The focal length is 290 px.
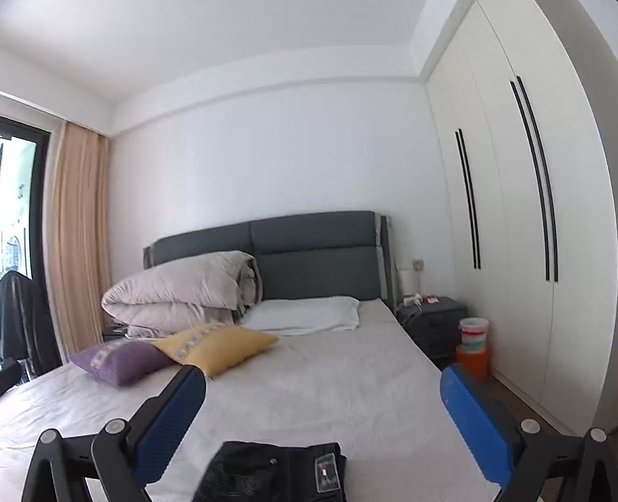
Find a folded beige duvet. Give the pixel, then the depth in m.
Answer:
(181, 294), 1.475 m

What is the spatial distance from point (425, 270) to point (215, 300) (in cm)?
150.2

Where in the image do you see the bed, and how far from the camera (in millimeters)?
[344, 387], 758 millimeters

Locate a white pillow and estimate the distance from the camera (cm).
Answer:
(303, 314), 157.2 cm

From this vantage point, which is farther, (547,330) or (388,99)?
(388,99)

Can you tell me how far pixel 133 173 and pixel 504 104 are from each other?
287.3 cm

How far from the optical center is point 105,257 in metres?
2.12

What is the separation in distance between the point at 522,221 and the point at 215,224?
2070 mm

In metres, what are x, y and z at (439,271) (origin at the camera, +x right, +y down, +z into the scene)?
(0.994, 0.140, 2.029)

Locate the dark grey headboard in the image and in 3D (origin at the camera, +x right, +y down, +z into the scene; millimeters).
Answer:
[316,247], at (53, -26, 2006)

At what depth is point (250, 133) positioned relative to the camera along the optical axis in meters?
2.19

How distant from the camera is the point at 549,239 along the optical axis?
0.92m

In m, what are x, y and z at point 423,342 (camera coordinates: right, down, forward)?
(0.725, 0.567, 1.635)

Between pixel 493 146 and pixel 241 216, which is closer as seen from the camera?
pixel 493 146

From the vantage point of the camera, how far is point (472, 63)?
49.16 inches

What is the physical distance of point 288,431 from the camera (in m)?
0.55

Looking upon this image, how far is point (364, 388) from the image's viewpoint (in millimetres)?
739

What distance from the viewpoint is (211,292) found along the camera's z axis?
149.1 centimetres

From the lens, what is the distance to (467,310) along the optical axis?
1.65 metres

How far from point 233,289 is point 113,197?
1.78 m

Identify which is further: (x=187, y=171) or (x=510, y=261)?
(x=187, y=171)
